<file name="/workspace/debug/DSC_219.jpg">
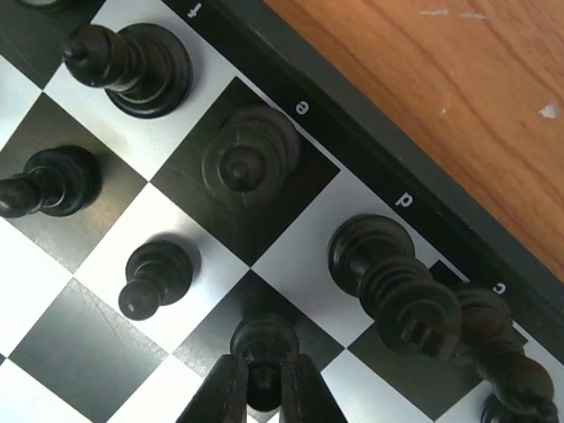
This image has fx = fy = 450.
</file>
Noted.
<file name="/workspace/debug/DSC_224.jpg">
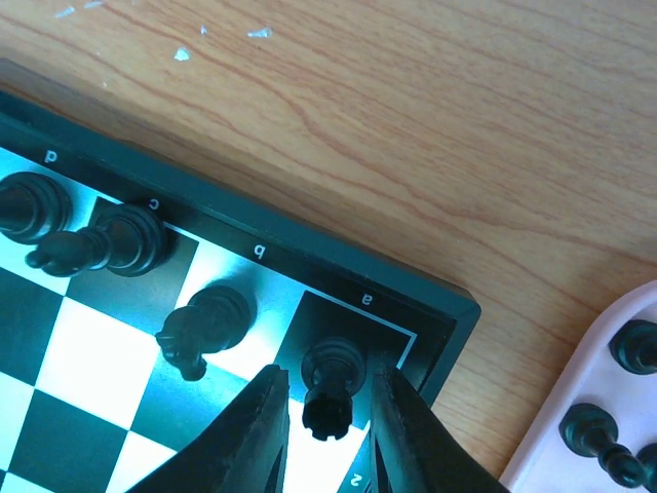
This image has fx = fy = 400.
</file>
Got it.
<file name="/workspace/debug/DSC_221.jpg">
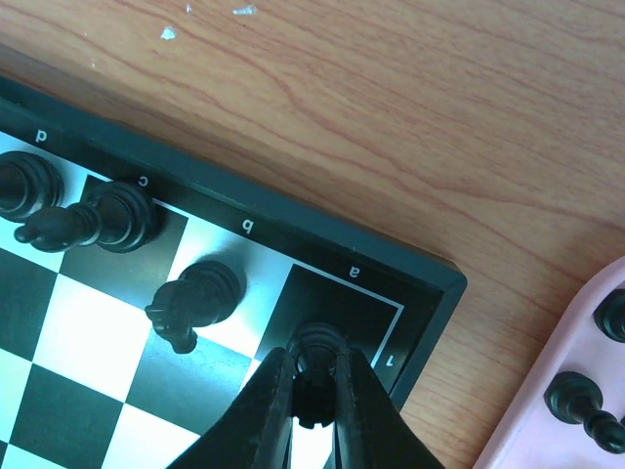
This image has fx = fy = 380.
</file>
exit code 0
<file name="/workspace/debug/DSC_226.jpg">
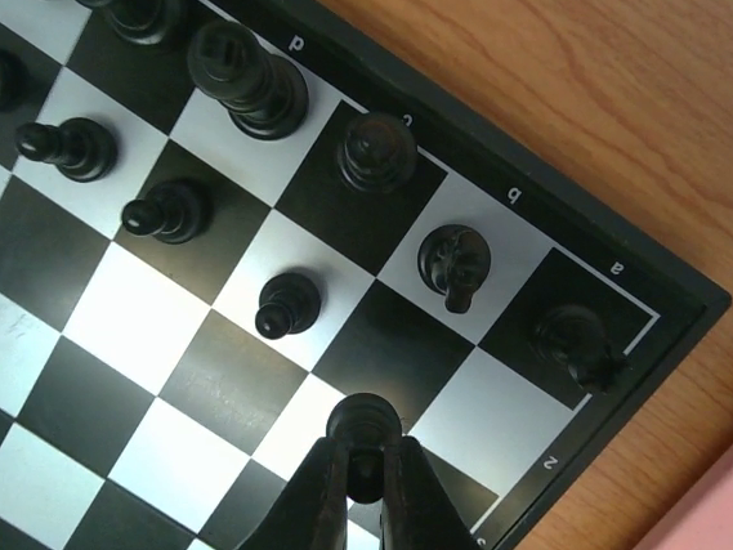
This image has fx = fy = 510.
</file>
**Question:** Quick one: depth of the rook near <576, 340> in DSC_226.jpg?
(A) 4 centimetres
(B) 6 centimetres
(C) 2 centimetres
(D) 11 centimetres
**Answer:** D

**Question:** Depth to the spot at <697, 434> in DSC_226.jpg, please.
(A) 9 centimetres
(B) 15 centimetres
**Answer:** B

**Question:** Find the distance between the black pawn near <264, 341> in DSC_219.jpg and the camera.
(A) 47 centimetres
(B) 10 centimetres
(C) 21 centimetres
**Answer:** B

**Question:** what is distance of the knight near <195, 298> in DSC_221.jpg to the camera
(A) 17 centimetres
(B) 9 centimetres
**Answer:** B

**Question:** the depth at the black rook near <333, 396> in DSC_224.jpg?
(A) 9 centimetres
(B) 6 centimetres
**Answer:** A

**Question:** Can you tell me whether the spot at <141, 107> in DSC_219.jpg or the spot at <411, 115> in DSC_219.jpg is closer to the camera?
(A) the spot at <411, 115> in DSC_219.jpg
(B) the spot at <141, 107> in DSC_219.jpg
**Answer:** B

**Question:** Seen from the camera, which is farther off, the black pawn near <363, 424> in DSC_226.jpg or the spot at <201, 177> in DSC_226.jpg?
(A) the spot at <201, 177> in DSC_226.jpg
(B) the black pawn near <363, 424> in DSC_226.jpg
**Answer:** A

